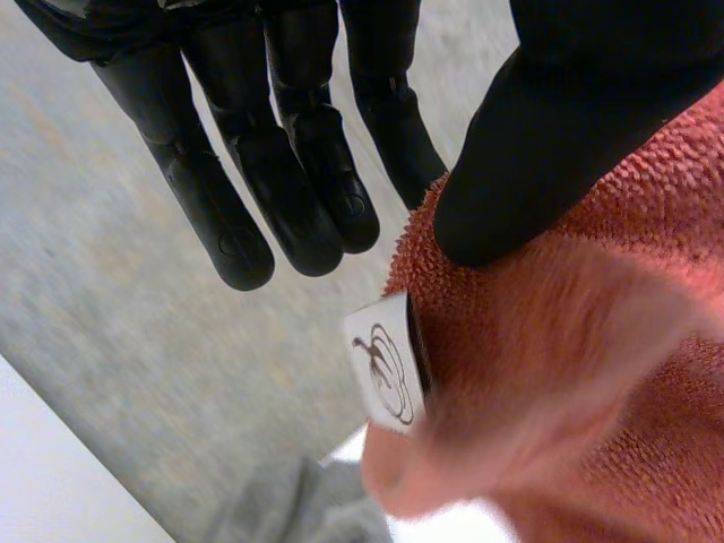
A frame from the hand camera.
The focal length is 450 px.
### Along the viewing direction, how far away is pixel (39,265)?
It's about 57.8 centimetres away.

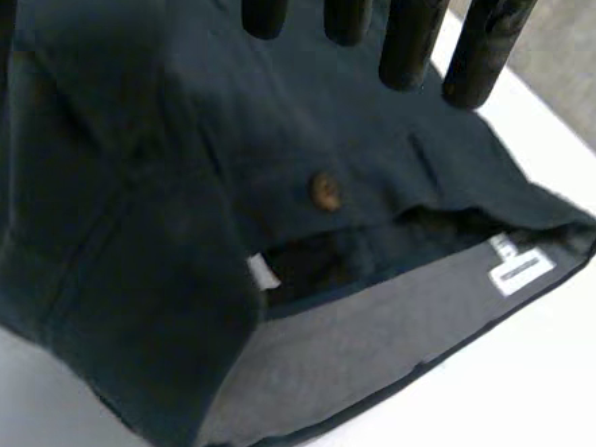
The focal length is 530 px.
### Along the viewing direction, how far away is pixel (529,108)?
It's about 61.4 centimetres away.

